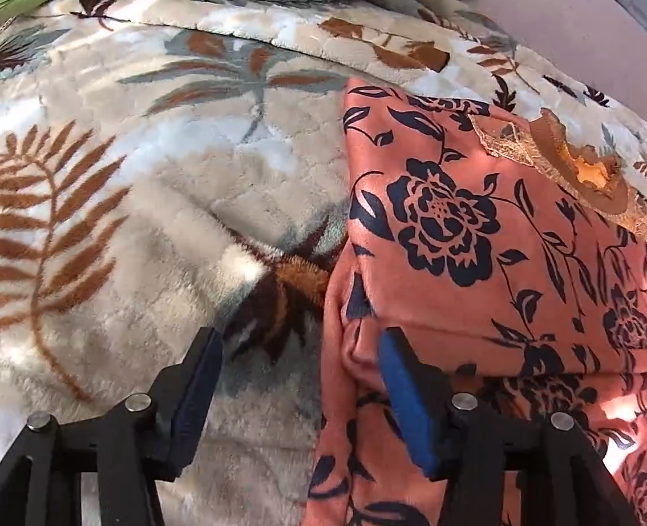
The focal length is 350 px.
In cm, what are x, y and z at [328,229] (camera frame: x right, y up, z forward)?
(0.2, 1.6, 17.1)

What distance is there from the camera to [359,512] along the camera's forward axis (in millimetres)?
105

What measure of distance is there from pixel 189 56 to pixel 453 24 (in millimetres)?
335

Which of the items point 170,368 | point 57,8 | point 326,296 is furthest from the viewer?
point 57,8

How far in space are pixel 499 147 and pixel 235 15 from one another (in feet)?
0.770

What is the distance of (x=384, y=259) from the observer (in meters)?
0.147

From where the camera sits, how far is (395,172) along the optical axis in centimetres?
17.3

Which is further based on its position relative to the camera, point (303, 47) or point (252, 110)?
point (303, 47)

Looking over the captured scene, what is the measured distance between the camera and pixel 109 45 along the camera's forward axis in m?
0.212

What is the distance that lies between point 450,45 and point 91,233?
1.250 feet

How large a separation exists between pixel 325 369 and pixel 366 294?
0.111 feet

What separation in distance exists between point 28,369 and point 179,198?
0.340 feet

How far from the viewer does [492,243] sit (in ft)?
0.563

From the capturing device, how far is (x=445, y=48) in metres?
0.306

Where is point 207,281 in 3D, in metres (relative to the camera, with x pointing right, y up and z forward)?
(-0.048, -0.008, 0.140)

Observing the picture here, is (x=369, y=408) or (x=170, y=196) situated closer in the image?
(x=369, y=408)

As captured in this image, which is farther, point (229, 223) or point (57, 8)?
point (57, 8)

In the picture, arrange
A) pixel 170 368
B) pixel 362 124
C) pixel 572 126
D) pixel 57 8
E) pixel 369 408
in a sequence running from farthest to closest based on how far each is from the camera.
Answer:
pixel 572 126
pixel 57 8
pixel 362 124
pixel 369 408
pixel 170 368

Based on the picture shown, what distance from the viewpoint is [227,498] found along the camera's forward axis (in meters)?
0.102

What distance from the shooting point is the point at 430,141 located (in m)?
0.201

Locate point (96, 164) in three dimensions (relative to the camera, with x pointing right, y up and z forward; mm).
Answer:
(-123, 53, 156)

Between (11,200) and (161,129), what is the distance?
0.100 metres

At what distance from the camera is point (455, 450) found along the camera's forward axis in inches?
2.64
